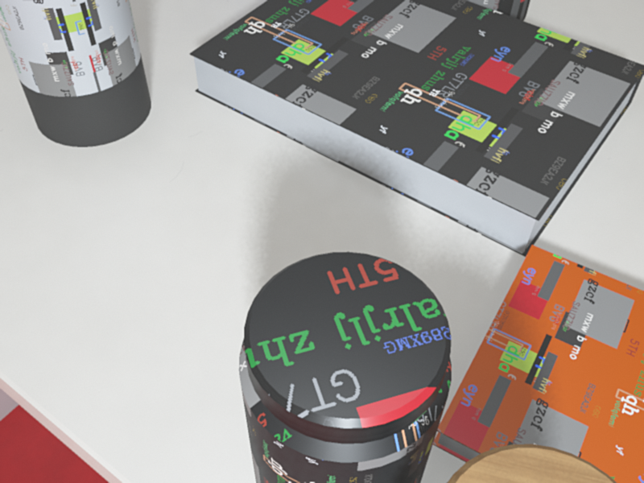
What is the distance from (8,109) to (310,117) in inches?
8.15

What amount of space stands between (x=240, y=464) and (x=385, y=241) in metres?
0.150

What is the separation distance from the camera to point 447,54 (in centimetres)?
45.9

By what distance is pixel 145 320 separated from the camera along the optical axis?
0.356m

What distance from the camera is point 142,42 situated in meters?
0.517

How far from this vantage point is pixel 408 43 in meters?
0.467

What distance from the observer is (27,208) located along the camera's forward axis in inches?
15.98

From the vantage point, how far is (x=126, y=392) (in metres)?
0.330

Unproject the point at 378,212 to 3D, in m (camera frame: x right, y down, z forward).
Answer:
(0.033, -0.017, 0.408)

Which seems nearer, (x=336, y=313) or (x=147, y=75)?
(x=336, y=313)

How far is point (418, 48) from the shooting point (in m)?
0.463

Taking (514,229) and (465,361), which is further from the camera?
(514,229)

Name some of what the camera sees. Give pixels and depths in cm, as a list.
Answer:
- jar (344, 372): 21.5 cm

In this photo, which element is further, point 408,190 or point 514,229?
point 408,190

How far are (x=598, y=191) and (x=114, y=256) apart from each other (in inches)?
11.34

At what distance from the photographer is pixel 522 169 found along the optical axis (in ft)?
1.275

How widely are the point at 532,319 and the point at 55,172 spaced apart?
0.292 metres

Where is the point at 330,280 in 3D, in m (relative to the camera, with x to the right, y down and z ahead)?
(0.003, 0.013, 0.238)
